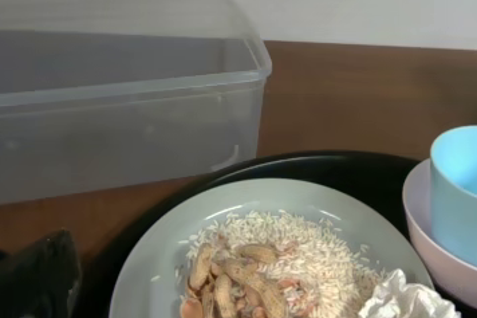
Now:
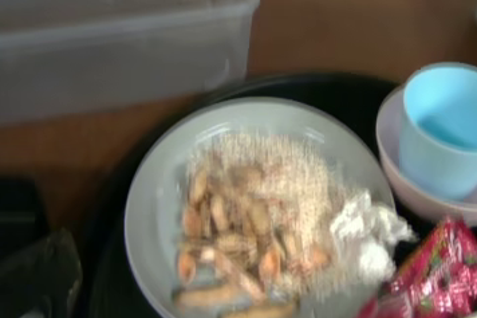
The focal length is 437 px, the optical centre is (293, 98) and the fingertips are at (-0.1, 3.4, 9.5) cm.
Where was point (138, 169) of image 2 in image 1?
[133, 250]
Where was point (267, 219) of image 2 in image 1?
[282, 302]
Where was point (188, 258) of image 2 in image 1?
out of view
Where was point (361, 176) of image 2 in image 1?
[390, 258]
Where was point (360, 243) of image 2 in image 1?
out of view
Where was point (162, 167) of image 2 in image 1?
[160, 249]
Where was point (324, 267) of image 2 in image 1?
out of view
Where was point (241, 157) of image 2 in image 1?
[251, 237]
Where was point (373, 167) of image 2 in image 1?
[403, 247]
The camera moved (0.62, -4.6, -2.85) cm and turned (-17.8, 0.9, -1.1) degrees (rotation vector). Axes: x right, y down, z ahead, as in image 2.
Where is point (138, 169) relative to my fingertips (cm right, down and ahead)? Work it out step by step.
Same point in image 1: (133, 250)
Lens distortion: small
With the camera's turn undone = (133, 250) rotated by (17.8, -0.9, 1.1) degrees = (133, 106)
Disparity in y = 106 - 169 = -63 px
Pixels from centre = 106 - 98 = 8 px
Depth = (focal length × move down - pixels from centre × move ahead) / disparity = (437 × (-4.6) - 8 × (-2.85)) / (-63) = (-2010.2 - (-22.8)) / (-63) = -1987.4 / (-63) = 31.5 cm
Right of the camera = (x - centre x) × depth / focal length = (138 - 293) × 31.5 / 437 = -11.2 cm
Down from the camera = (y - centre y) × depth / focal length = (169 - 98) × 31.5 / 437 = 5.1 cm
Offset = (right, down, depth) - fingertips = (-11.2, 5.1, 31.5) - (-0.1, 3.4, 9.5) = (-11.1, 1.7, 22.0) cm
If I closed now, would that point be between the fingertips? no
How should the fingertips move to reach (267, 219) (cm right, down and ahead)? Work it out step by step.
Same point in image 1: (282, 302)
Lens distortion: small
With the camera's turn undone = (282, 302) rotated by (17.8, -0.9, 1.1) degrees = (274, 153)
Disparity in y = 153 - 219 = -66 px
Pixels from centre = 153 - 98 = 55 px
Depth = (focal length × move down - pixels from centre × move ahead) / disparity = (437 × (-4.6) - 55 × (-2.85)) / (-66) = (-2010.2 - (-156.75)) / (-66) = -1853.45 / (-66) = 28.1 cm
Right of the camera = (x - centre x) × depth / focal length = (267 - 293) × 28.1 / 437 = -1.7 cm
Down from the camera = (y - centre y) × depth / focal length = (219 - 98) × 28.1 / 437 = 7.8 cm
Offset = (right, down, depth) - fingertips = (-1.7, 7.8, 28.1) - (-0.1, 3.4, 9.5) = (-1.6, 4.4, 18.6) cm
If I closed now, would that point be between the fingertips? no
